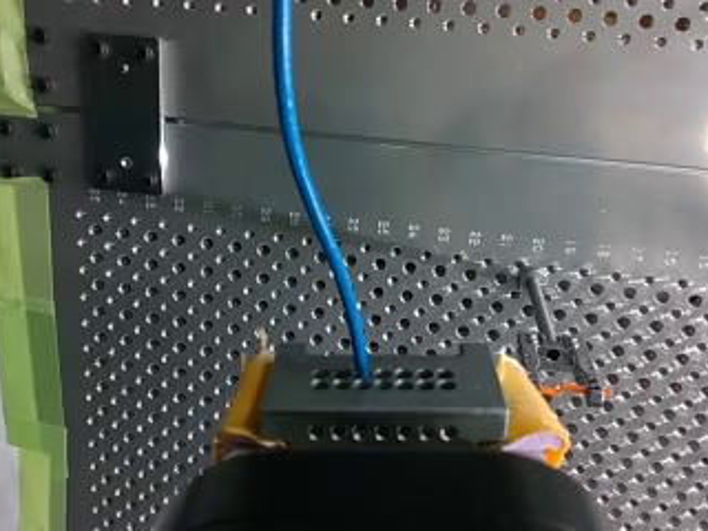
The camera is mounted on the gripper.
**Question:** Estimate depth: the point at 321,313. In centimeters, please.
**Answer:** About 46.2 centimeters

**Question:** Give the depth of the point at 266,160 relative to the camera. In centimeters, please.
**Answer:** About 43.5 centimeters

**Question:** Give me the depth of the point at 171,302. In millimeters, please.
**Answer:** About 474 millimeters

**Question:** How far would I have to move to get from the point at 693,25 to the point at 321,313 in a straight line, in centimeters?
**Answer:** About 28.5 centimeters

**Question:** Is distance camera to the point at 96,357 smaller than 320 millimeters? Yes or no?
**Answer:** No

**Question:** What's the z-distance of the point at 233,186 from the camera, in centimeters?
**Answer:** About 44.4 centimeters

